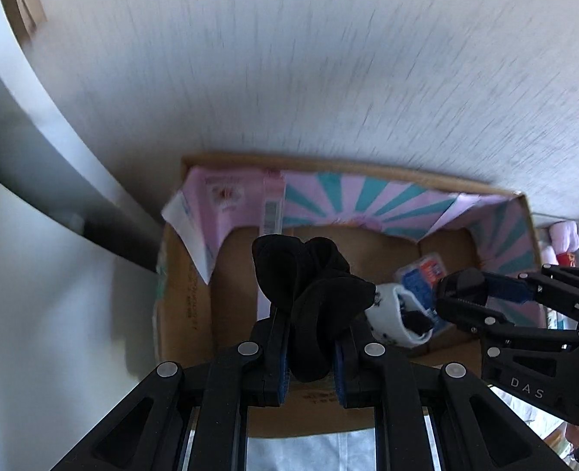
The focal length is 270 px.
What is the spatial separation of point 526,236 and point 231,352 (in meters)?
0.286

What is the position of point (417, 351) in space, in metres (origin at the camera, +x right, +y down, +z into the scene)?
(0.129, 0.118, 0.229)

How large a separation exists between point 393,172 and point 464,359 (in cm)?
20.3

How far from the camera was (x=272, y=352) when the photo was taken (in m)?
0.077

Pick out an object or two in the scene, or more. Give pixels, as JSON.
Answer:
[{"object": "bunched black cloth", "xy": [307, 286]}]

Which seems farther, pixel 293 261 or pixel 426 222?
pixel 426 222

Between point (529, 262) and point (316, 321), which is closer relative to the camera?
point (316, 321)

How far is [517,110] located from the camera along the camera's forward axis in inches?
4.68

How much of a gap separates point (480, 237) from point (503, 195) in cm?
6.7

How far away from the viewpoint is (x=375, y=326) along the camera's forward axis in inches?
8.69

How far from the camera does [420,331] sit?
21.0 cm

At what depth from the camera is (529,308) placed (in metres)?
0.178

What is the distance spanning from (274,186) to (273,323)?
12.0cm

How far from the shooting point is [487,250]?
24.6cm

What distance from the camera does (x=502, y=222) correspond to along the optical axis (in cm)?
22.3

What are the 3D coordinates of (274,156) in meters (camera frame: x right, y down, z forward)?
(-0.012, -0.059, 0.191)

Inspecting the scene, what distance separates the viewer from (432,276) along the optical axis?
0.802 feet
